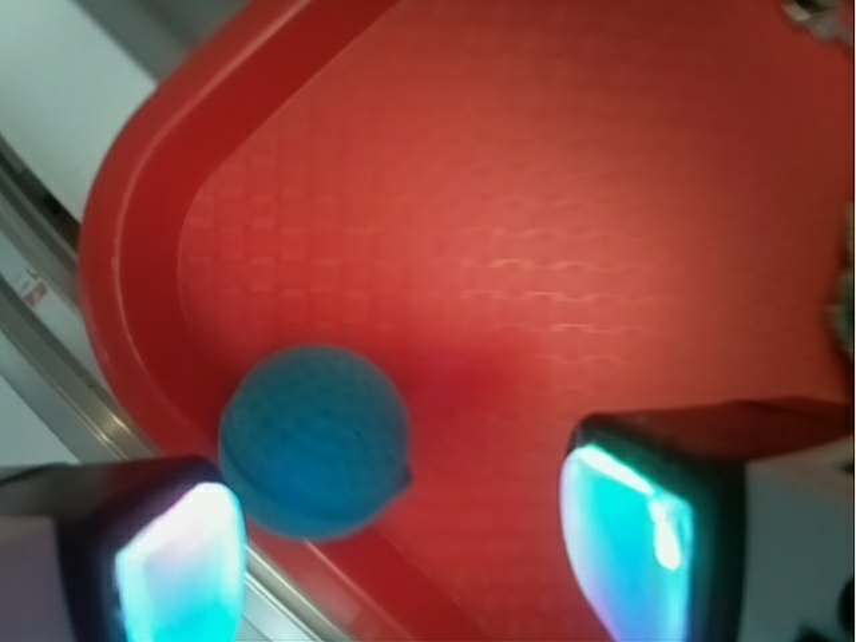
Question: Looking at the picture, what's the actual width of the ball in mm? Tell me briefly.
Answer: Somewhere near 36 millimetres.

